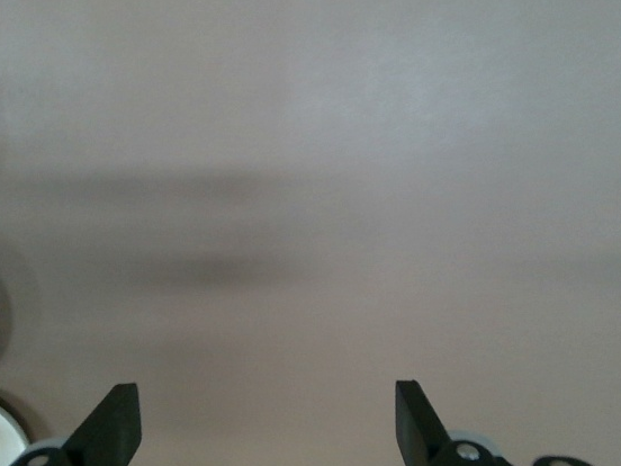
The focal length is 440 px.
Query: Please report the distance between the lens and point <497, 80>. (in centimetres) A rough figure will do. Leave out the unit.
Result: 45
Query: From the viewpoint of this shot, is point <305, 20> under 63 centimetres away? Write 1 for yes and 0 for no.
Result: 1
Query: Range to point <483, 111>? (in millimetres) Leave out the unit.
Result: 459
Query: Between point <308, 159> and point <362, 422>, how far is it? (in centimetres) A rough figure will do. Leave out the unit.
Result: 33
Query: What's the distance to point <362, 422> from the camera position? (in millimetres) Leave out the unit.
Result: 543
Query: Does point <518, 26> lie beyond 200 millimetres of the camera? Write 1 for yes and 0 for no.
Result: 1
